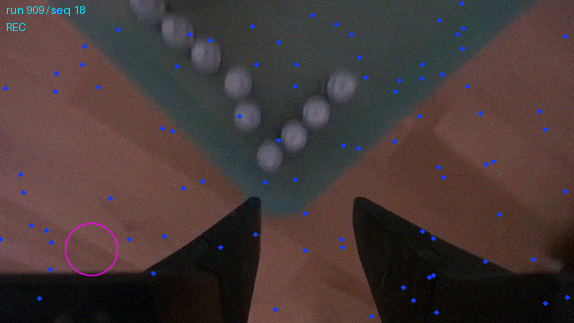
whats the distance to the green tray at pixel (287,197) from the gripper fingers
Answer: 132 mm.
